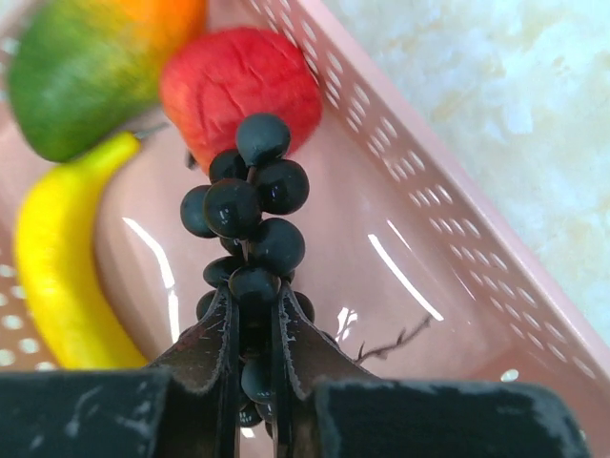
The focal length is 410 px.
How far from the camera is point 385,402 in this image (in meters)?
0.03

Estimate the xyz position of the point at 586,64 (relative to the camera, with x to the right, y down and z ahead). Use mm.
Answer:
(133, -78, 205)

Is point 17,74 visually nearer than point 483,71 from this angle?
Yes

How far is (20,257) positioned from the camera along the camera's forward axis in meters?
0.19

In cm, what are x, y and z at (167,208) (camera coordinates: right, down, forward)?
(-7.8, -1.1, 22.6)

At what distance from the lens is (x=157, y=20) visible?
0.17 meters

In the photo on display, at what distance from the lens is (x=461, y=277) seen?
21.0cm

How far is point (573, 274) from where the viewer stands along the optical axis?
0.692ft

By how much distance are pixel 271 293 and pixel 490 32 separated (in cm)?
17.6

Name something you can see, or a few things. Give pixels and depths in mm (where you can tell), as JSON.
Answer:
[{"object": "grapes", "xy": [253, 205], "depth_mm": 122}, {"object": "basket", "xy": [477, 277]}]

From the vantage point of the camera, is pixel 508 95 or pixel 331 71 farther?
pixel 508 95

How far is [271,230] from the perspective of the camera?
0.411 ft

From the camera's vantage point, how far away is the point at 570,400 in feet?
0.51

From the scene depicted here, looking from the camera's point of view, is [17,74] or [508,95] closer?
[17,74]

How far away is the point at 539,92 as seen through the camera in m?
0.21

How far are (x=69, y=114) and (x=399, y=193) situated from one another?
16.1 centimetres

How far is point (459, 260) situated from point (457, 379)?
64mm

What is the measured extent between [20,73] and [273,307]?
6.46 inches
